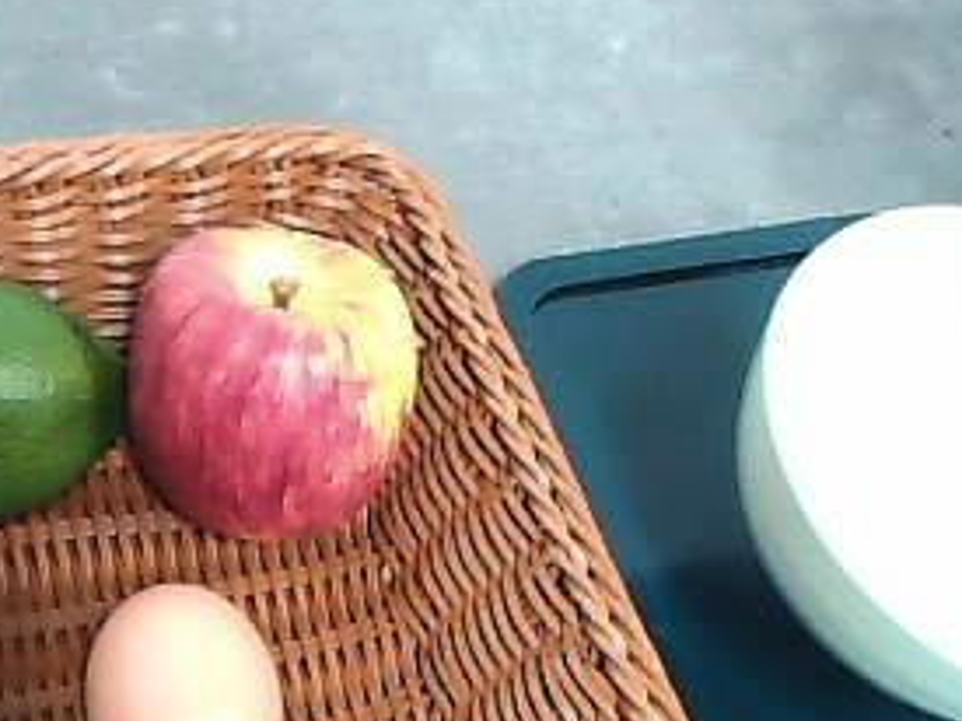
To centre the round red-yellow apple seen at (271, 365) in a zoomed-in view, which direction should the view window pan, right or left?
left
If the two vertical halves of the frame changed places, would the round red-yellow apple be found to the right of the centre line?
yes
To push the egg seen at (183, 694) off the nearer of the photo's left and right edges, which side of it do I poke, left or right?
right
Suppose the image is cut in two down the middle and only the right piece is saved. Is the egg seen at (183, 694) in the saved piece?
no
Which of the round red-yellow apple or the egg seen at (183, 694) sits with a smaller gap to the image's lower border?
the egg
